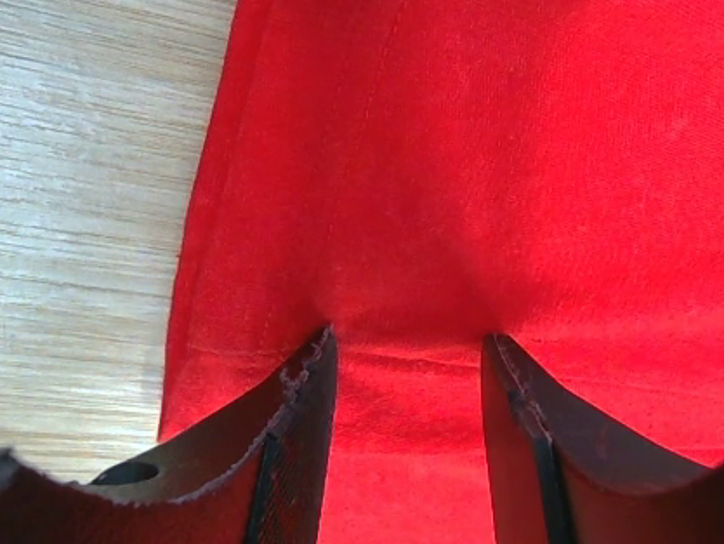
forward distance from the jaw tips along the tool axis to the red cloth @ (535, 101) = 2.7 cm
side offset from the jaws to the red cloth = right 2.5 cm
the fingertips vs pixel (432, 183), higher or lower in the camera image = lower
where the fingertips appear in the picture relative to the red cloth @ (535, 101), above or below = below
